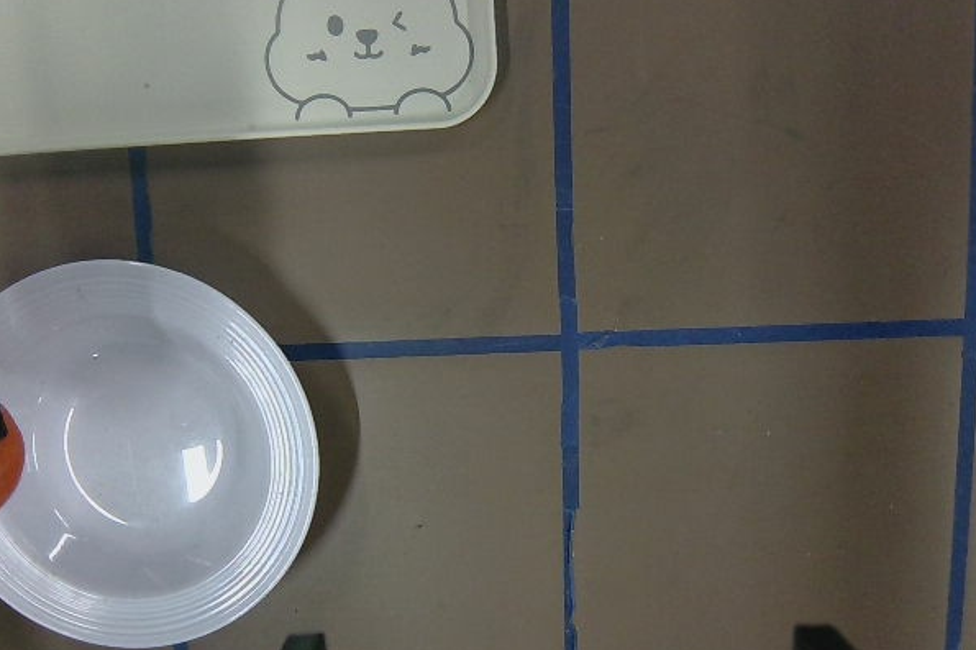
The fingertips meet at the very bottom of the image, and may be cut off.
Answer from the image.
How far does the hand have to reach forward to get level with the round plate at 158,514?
29.4 cm.
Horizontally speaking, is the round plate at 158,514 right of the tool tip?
No.
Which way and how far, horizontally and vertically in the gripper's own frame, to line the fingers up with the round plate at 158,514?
Left: 21.8 cm / down: 6.2 cm.
